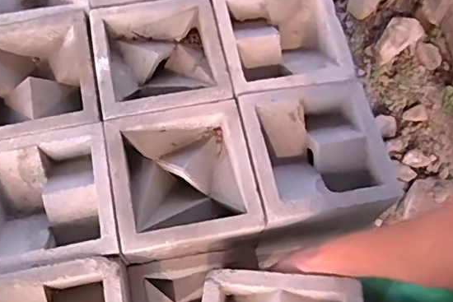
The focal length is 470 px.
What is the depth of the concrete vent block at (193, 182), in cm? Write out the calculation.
Endpoints: (169, 109), (193, 254)
Actual size ≈ 22.3 cm
Apparent size = √((193 − 169)² + (254 − 109)²) = 147 px
Depth = focal length × actual size / apparent size = 470 × 22.3 / 147 = 71.3 cm
